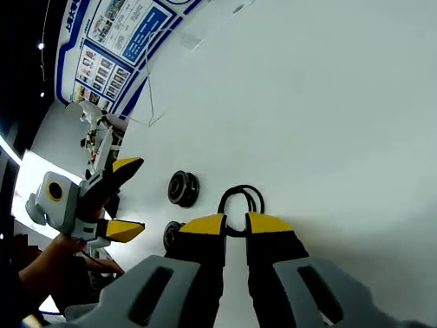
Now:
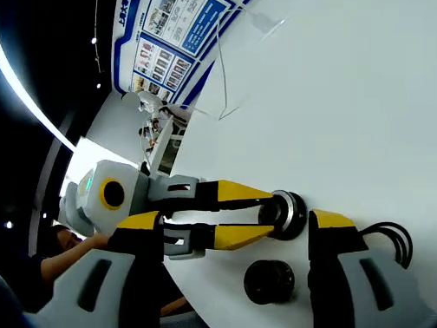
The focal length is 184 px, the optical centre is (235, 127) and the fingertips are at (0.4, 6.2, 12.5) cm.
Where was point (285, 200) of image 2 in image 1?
[182, 176]
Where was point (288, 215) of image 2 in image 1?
[183, 188]
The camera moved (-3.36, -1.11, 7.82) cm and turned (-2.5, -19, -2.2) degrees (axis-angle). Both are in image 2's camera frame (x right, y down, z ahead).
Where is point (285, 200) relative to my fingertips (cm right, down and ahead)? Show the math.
In image 1: (182, 176)
Lens distortion: too large to triangulate
Depth ≈ 13.2 cm
Right of the camera ≈ 3.9 cm
Down from the camera ≈ 5.7 cm
Offset = (right, down, depth) − fingertips = (3.9, 5.7, 13.2) − (0.4, 6.2, 12.5) = (3.5, -0.5, 0.7) cm
Between the fingers? maybe
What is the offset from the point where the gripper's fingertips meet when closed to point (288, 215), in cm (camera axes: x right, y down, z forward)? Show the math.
In image 1: (183, 188)
Lens distortion: too large to triangulate
Depth ≈ 12.2 cm
Right of the camera ≈ 3.9 cm
Down from the camera ≈ 6.6 cm
Offset = (right, down, depth) − fingertips = (3.9, 6.6, 12.2) − (0.4, 6.2, 12.5) = (3.5, 0.4, -0.3) cm
Between the fingers? maybe
